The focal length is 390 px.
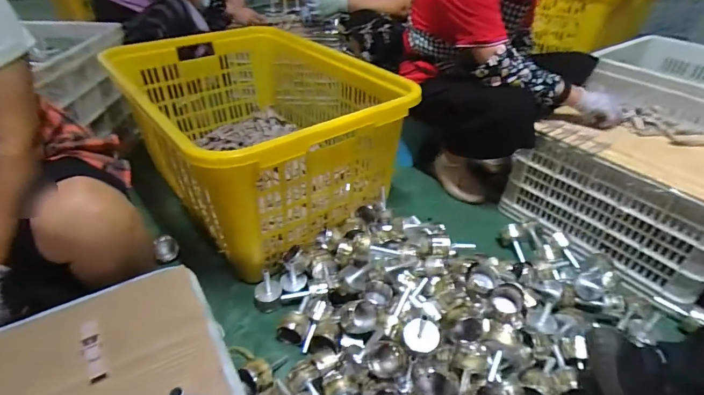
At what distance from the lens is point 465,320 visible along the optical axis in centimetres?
78.1

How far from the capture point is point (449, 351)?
0.74 meters

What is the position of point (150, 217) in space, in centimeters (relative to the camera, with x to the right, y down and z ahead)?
(-57.9, 5.6, 111.5)

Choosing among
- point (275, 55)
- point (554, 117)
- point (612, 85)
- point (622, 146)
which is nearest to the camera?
point (622, 146)

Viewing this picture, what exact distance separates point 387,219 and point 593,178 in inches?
20.77

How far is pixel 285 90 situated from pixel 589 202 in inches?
43.08

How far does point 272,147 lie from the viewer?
75.7cm

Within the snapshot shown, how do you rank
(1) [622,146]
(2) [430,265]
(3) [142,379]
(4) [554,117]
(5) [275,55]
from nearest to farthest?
(3) [142,379]
(2) [430,265]
(1) [622,146]
(4) [554,117]
(5) [275,55]

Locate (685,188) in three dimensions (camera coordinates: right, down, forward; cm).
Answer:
(71.9, -1.9, 83.5)

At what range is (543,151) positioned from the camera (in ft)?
3.44

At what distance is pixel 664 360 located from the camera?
656mm

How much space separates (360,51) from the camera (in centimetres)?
150.2

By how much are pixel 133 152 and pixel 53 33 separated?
0.41 metres

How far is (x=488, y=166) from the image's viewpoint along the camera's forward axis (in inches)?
51.10

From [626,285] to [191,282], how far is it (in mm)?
1022

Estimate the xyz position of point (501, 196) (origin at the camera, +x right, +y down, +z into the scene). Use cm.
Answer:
(46.8, -0.3, 121.5)

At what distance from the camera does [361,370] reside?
70.7 cm

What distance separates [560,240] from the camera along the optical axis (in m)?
1.05

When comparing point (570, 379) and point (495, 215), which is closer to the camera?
point (570, 379)

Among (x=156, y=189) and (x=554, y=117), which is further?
(x=156, y=189)

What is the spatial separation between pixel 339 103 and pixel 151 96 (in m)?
0.59

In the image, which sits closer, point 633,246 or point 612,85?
point 633,246

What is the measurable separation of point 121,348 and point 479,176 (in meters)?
1.10
